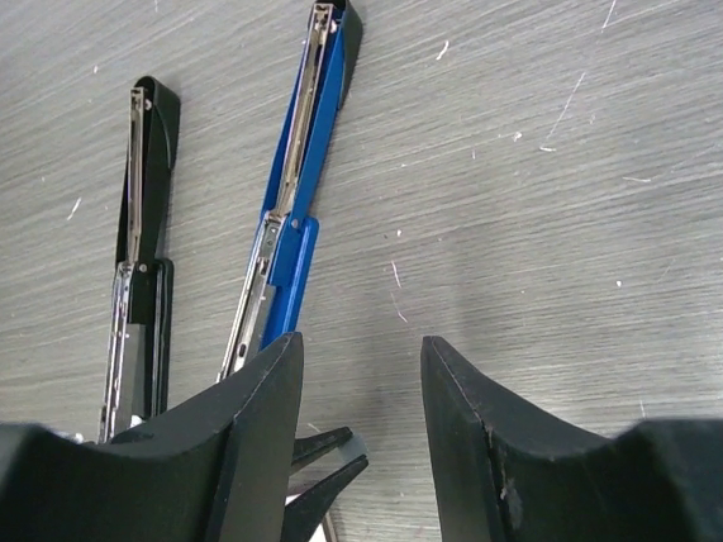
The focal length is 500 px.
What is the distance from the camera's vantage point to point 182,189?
386 mm

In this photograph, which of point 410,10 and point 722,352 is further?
point 410,10

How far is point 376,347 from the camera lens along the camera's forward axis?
0.31m

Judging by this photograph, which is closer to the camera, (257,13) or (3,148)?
(257,13)

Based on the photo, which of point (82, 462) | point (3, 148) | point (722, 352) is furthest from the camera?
point (3, 148)

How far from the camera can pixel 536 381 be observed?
264 mm

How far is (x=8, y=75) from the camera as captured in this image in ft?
1.63

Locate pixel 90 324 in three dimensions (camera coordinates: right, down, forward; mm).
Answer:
(-231, 46, 423)

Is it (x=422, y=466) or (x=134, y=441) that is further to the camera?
(x=422, y=466)

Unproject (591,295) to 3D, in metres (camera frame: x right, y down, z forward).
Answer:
(0.120, 0.013, 0.255)

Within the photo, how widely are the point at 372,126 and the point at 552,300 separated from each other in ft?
0.50

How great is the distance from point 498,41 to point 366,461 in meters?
0.25

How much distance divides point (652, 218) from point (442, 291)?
11.5 centimetres

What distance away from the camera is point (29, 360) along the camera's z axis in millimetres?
457

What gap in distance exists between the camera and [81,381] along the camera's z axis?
423mm

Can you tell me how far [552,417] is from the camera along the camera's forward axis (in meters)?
0.08

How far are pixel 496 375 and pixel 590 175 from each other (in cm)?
11.8

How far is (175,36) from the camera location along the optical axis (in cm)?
40.1

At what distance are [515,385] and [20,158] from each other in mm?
494

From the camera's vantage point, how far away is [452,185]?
29.3 cm

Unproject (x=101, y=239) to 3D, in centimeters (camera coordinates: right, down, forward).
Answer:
(-22.0, -2.6, 42.4)

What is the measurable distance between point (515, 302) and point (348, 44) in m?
0.19

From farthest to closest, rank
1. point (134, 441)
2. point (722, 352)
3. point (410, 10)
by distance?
point (410, 10), point (722, 352), point (134, 441)
